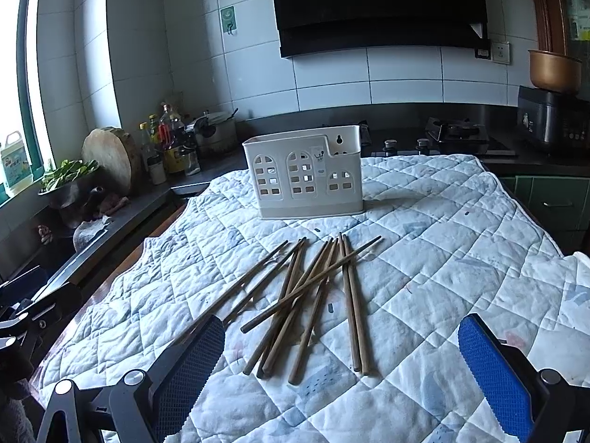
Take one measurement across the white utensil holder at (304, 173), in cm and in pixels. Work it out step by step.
Actual size ≈ 18.6 cm
Edges: (251, 178), (360, 169)
Apparent size = √((360 - 251)² + (178 - 169)²) = 109 px
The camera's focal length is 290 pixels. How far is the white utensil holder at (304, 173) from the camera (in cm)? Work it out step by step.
Depth = focal length × actual size / apparent size = 290 × 18.6 / 109 = 49.5 cm
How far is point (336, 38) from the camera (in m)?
0.988
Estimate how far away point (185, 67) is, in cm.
112.0
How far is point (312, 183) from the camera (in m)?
0.467
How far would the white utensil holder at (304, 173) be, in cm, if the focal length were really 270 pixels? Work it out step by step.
Depth = focal length × actual size / apparent size = 270 × 18.6 / 109 = 46.1 cm
